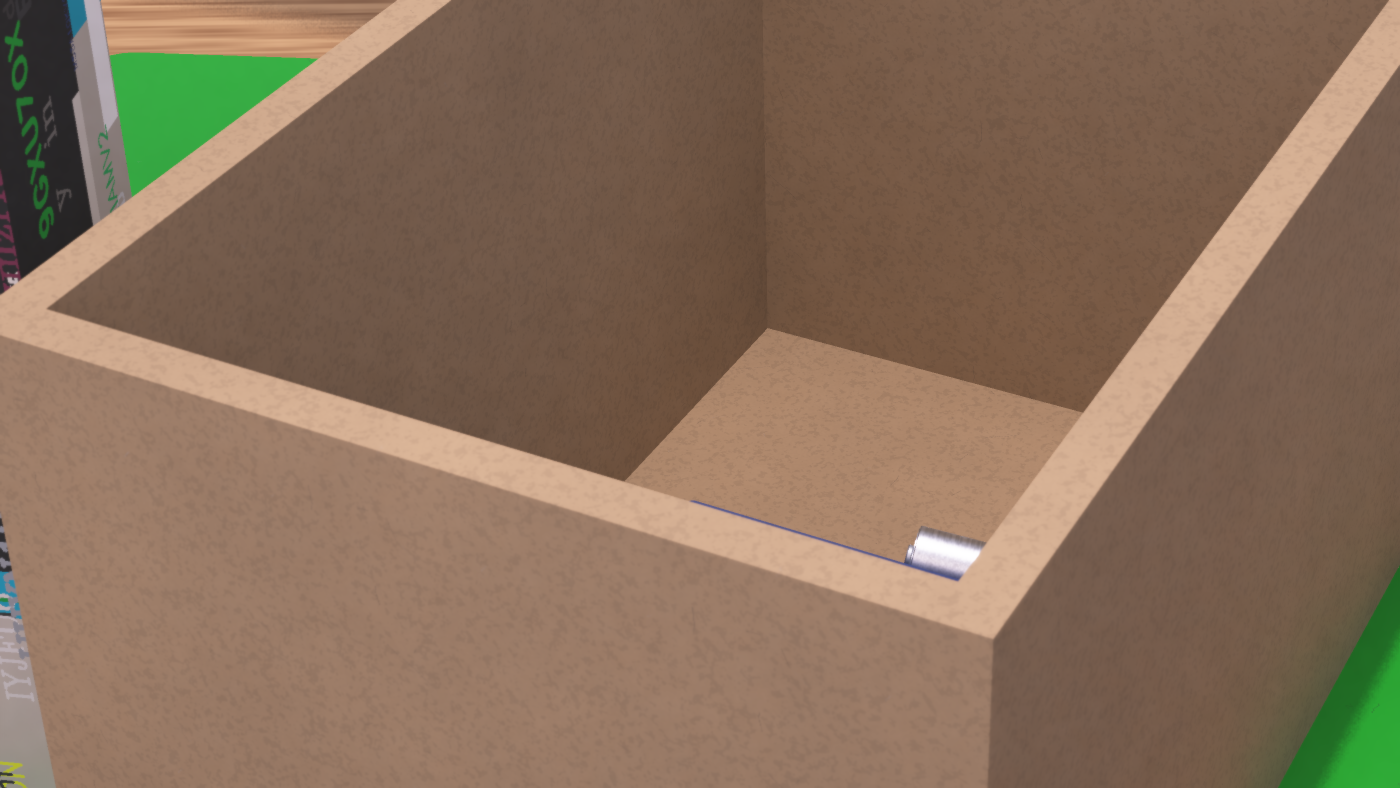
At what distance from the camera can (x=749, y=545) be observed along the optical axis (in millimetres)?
458

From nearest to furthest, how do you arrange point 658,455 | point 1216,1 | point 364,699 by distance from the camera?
point 364,699
point 1216,1
point 658,455

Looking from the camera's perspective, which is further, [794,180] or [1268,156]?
[794,180]

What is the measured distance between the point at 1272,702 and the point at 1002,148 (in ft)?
0.594

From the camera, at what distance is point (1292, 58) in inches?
27.27

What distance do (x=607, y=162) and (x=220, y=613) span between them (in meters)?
0.212

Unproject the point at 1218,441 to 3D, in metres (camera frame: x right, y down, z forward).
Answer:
(0.095, 0.009, 0.529)

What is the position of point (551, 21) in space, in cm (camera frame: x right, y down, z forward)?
(-3.4, -8.5, 66.1)

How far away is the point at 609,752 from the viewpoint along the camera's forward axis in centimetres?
49.3

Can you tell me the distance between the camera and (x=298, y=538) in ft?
1.653

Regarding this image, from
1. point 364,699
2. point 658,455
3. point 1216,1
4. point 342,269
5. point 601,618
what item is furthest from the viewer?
point 658,455

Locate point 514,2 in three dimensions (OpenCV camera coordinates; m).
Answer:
(-0.041, -0.087, 0.644)

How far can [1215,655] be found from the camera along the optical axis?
22.45 inches

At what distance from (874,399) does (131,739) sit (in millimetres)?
283

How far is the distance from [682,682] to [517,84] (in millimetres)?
217

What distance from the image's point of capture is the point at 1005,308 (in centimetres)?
77.3

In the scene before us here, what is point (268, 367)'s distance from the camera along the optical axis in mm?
592

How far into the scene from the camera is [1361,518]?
26.23 inches

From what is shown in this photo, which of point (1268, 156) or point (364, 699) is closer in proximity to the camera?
point (364, 699)

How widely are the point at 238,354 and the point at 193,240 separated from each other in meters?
0.032

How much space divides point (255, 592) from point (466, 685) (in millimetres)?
44

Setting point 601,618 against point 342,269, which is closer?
point 601,618

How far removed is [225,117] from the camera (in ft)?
3.062
